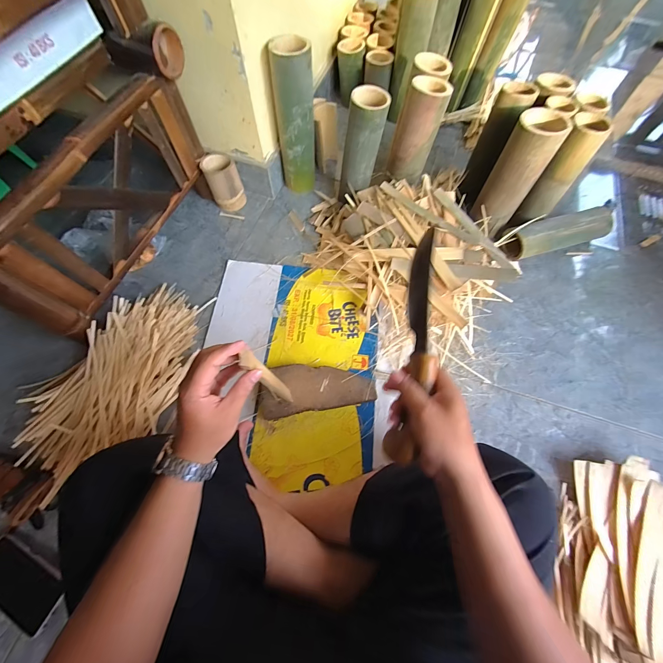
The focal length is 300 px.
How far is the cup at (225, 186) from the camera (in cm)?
81.6
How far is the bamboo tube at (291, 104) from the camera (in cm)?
76.7
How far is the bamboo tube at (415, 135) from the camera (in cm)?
73.6
